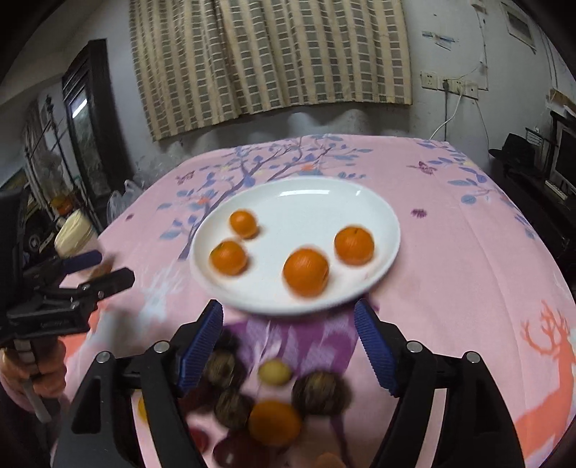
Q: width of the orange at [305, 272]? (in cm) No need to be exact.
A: 4
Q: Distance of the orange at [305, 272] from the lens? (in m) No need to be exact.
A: 0.19
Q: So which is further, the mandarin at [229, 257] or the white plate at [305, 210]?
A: white plate
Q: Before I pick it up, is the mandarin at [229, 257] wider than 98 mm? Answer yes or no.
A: No.
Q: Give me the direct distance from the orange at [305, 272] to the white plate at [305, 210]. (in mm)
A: 159
